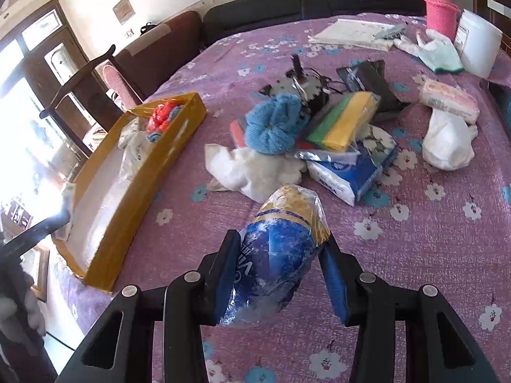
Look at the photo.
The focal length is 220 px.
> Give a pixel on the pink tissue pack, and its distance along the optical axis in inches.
(449, 102), 7 inches
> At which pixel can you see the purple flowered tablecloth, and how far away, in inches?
(440, 253), 5 inches
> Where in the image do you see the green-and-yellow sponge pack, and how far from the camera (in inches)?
(343, 122), 7 inches
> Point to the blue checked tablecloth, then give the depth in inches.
Not in view
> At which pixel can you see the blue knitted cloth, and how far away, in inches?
(274, 125), 7 inches
